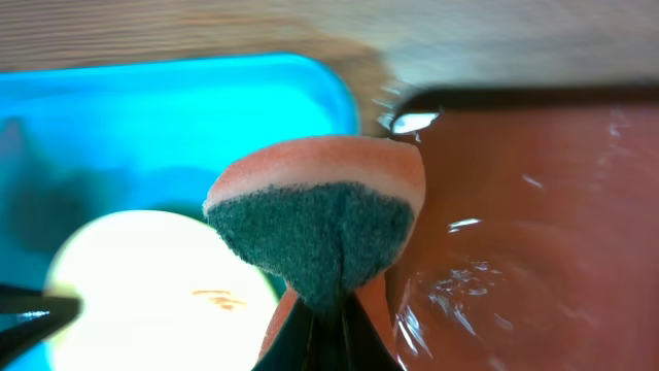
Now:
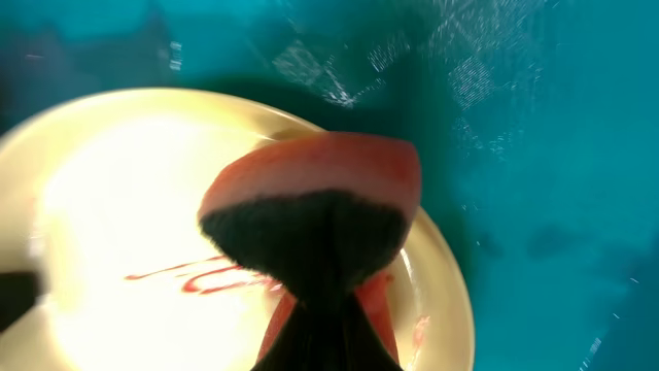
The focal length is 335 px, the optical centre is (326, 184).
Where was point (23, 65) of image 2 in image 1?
[78, 185]
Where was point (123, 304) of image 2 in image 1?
[107, 303]
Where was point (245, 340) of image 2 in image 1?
[169, 321]
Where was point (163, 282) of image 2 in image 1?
[128, 288]
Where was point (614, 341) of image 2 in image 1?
hidden
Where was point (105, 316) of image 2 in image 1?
[97, 312]
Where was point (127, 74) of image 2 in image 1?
[120, 185]
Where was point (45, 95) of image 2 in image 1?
[85, 197]
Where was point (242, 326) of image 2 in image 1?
[167, 311]
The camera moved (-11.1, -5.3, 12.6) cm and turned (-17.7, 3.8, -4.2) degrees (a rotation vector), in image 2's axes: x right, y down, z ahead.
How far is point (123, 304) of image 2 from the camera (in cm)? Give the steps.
Same point in image 1: (107, 303)
Lens distortion: small
Without the rotation = (107, 303) rotated by (17.7, -3.8, 4.2) degrees = (82, 181)
Parallax in y = 181 - 304 = -123 px
Pixels from centre = 181 - 184 = -3 px
Depth = (focal length * move down - pixels from centre * move ahead) / parallax = (335 * (-5.3) - (-3) * 12.6) / (-123) = (-1775.5 - (-37.8)) / (-123) = -1737.7 / (-123) = 14.1 cm
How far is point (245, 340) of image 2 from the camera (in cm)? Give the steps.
Same point in image 1: (169, 321)
Lens distortion: small
Without the rotation = (169, 321) rotated by (17.7, -3.8, 4.2) degrees = (147, 201)
Parallax in y = 201 - 340 = -139 px
Pixels from centre = 201 - 184 = 17 px
Depth = (focal length * move down - pixels from centre * move ahead) / parallax = (335 * (-5.3) - 17 * 12.6) / (-139) = (-1775.5 - 214.2) / (-139) = -1989.7 / (-139) = 14.3 cm
